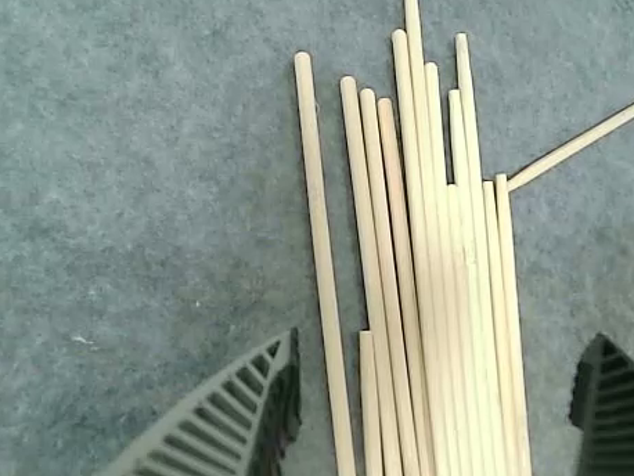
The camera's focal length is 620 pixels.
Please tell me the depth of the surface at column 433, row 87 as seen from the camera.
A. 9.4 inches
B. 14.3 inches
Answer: A.
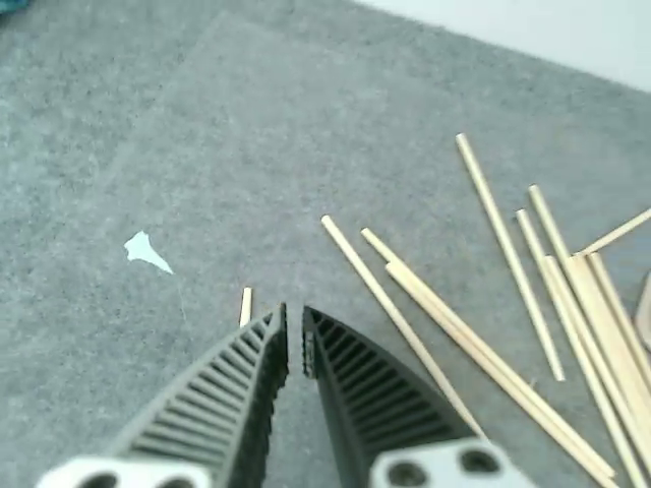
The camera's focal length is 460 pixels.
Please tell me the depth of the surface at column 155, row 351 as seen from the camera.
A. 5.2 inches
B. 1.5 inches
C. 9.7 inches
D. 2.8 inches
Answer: C.
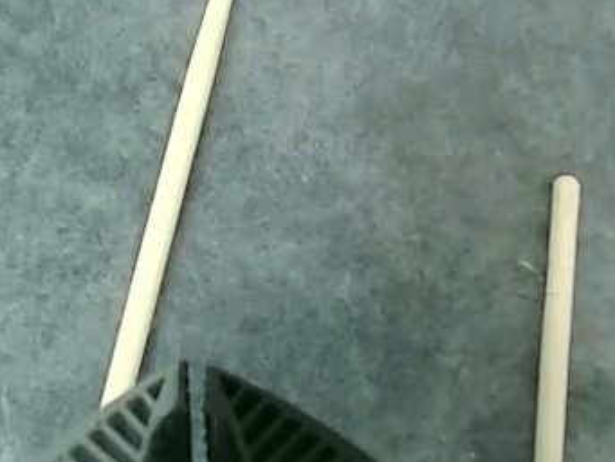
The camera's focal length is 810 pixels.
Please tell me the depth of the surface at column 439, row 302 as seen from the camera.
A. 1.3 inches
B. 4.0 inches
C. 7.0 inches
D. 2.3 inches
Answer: C.
